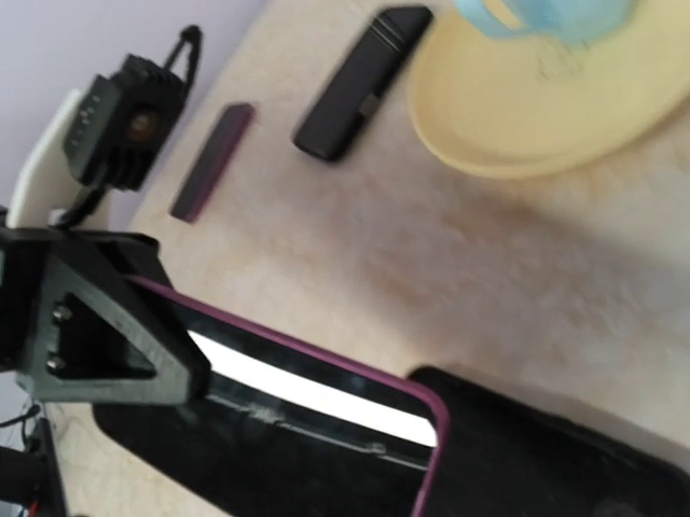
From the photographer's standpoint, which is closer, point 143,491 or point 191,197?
point 143,491

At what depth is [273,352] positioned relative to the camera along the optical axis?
17.4 centimetres

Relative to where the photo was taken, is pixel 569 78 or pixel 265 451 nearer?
pixel 265 451

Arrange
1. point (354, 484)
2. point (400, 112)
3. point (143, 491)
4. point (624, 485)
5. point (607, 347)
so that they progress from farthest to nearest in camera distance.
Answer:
1. point (143, 491)
2. point (400, 112)
3. point (607, 347)
4. point (624, 485)
5. point (354, 484)

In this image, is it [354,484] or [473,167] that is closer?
[354,484]

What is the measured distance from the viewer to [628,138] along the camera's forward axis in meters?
0.228

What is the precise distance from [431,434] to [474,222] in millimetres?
177

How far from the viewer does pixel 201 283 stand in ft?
1.646

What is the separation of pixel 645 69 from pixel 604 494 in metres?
0.208

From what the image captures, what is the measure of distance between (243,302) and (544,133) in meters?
0.264

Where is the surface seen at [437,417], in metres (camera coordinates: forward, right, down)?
(0.148, 0.027, 0.044)

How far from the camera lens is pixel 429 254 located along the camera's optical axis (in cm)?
31.7

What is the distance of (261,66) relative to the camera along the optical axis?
0.633 metres

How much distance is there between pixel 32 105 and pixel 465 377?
0.655 meters

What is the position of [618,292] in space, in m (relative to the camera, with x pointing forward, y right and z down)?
(0.227, 0.123, 0.015)

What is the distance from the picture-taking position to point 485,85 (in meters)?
0.338

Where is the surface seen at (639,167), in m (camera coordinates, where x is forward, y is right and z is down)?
(0.243, 0.145, -0.044)

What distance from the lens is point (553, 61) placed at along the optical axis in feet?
0.997

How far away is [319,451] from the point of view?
165 mm

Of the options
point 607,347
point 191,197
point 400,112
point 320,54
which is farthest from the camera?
point 191,197

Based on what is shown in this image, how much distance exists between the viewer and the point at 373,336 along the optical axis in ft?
1.054

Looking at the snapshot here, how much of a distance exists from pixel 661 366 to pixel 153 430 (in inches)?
7.96

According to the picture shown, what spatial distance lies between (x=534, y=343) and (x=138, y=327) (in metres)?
0.173
